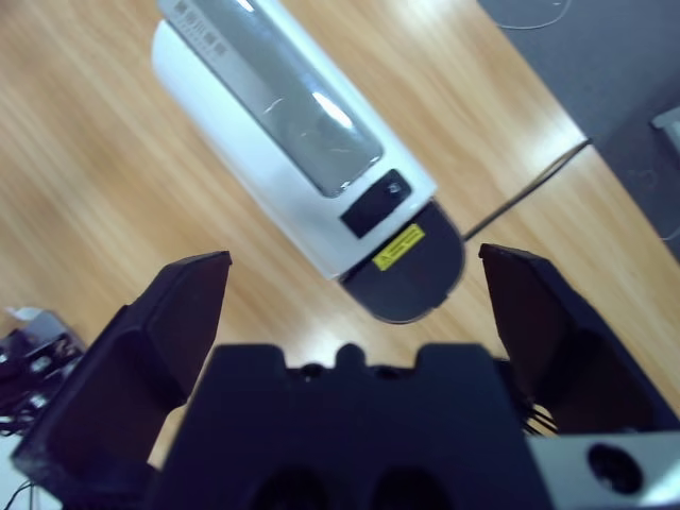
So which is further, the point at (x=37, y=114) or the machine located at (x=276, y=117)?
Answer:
the point at (x=37, y=114)
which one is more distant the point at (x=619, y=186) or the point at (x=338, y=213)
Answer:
the point at (x=619, y=186)
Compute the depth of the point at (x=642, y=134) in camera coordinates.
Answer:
about 1323 millimeters
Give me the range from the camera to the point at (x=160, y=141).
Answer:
about 387 millimeters
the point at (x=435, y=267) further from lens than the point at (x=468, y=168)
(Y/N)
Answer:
N
